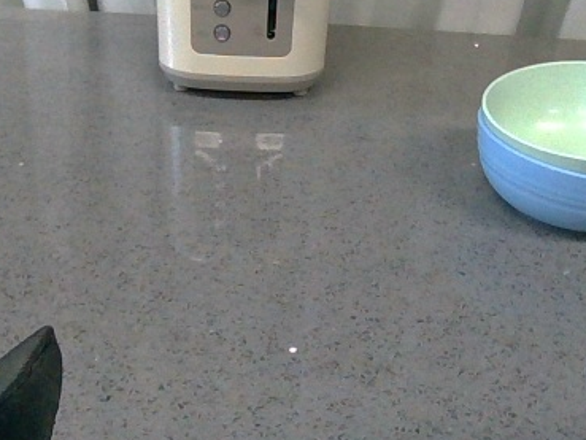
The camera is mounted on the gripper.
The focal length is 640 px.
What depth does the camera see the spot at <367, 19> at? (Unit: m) 0.779 metres.
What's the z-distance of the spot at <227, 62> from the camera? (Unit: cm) 54.5 centimetres.
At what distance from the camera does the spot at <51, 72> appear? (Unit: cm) 60.6 centimetres.
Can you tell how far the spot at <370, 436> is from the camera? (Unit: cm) 26.9 centimetres.
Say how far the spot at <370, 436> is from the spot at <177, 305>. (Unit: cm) 12.0 centimetres.
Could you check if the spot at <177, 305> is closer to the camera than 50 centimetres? Yes.
